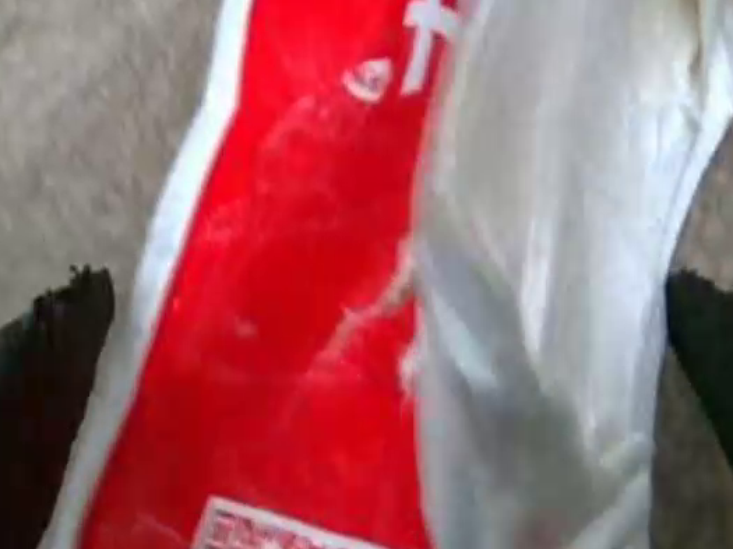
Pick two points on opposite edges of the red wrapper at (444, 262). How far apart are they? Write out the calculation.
Actual span ~ 8.5 cm
Endpoints: (160, 201), (665, 310)
Span in the image = sqrt((665 - 160)**2 + (310 - 201)**2) = 517 px
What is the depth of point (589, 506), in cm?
9.5
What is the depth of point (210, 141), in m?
0.116
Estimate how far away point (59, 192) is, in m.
0.144
